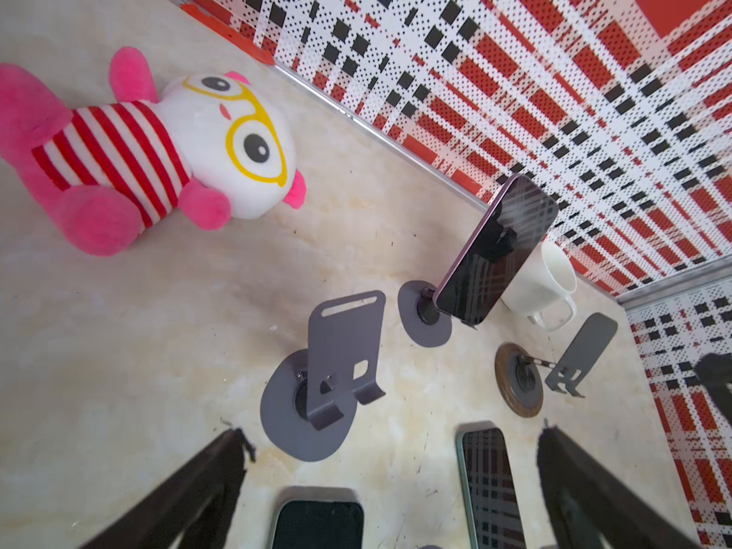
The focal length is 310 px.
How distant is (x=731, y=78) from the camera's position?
37.3 centimetres

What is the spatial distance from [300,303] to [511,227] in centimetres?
21.9

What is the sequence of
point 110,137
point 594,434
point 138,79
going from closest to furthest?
point 110,137, point 138,79, point 594,434

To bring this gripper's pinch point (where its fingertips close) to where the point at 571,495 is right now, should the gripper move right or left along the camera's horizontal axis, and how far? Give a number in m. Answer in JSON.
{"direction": "right", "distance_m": 0.045}

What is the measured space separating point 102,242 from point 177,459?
0.467ft

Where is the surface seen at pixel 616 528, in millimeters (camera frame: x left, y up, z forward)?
(-51, -48, 59)

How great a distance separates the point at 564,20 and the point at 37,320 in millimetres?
586

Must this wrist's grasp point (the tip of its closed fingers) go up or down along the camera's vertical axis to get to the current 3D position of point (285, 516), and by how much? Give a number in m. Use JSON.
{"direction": "down", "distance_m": 0.113}

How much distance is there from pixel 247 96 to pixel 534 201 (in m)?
0.274

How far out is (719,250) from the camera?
597 mm

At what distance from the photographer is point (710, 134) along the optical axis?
0.433 meters

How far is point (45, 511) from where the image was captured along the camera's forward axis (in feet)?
0.621

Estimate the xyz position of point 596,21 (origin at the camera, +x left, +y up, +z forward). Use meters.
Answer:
(-0.290, 0.297, 0.362)

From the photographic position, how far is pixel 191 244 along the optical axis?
28.4cm

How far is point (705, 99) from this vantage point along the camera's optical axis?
0.399 meters

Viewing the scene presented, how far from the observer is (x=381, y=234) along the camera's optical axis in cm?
40.3

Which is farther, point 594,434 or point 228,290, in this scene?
point 594,434

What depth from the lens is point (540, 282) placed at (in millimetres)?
418

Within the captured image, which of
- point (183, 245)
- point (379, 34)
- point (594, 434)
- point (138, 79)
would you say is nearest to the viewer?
point (138, 79)

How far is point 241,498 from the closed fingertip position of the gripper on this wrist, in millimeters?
194

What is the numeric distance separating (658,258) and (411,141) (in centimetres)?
61.9

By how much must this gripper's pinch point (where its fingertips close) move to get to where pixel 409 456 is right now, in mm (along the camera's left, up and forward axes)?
(-37, -117, 208)

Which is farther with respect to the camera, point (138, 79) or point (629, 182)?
point (629, 182)

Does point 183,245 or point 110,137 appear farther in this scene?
point 183,245

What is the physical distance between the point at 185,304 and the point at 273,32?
388mm

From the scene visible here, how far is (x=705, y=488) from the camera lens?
542 mm

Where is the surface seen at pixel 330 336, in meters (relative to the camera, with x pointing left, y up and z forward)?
(0.021, -0.037, 0.200)
